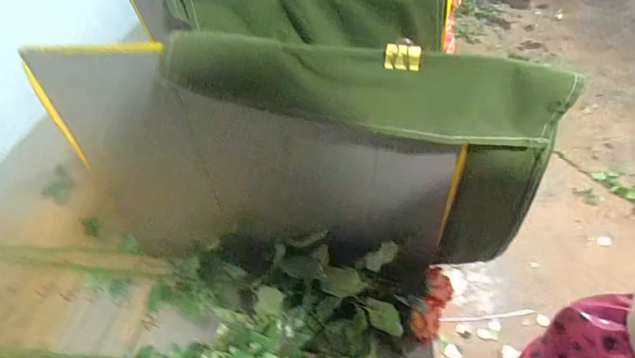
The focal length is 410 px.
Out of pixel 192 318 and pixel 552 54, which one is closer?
pixel 192 318

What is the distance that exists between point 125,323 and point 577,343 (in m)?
0.60

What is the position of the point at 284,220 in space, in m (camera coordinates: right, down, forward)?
(-0.050, 0.063, 0.618)

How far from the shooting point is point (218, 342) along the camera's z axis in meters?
0.59

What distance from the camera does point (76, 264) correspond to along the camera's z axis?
71.5cm

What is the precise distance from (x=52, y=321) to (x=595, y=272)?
1.59m

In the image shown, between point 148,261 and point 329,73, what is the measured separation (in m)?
0.49

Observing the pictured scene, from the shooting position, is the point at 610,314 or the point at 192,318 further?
the point at 192,318

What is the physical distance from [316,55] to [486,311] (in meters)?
1.27

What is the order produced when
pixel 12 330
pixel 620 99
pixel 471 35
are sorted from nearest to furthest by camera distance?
pixel 12 330, pixel 620 99, pixel 471 35

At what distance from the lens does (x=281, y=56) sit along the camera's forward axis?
0.41m

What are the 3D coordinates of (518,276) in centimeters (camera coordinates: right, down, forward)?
(71.2, 34.4, 143.4)

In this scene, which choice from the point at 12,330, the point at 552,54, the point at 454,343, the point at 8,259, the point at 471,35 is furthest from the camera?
the point at 471,35

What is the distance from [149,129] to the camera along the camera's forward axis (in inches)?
20.21

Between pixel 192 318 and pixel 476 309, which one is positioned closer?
pixel 192 318

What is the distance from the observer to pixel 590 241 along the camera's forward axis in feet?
4.76

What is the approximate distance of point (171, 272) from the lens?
26.91 inches

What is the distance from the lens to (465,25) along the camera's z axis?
2483mm

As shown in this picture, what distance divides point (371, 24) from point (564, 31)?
220.6cm

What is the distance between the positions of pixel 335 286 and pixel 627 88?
2.20m

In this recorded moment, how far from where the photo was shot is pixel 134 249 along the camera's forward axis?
0.70 m

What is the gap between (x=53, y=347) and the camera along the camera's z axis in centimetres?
60.6

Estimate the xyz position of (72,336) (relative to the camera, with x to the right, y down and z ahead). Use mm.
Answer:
(-374, 239, 619)
